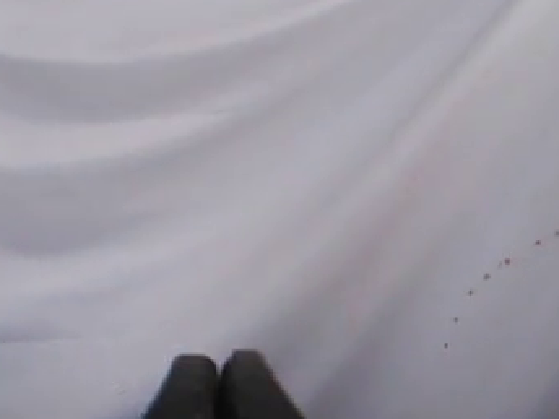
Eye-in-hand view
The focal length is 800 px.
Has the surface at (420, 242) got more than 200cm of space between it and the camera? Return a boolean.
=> False
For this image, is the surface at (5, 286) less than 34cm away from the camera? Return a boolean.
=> False
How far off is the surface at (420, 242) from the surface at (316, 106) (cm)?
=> Around 18.8cm
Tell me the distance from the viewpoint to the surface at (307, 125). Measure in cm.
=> Around 84.2cm
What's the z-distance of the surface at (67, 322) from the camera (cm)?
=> Around 84.7cm
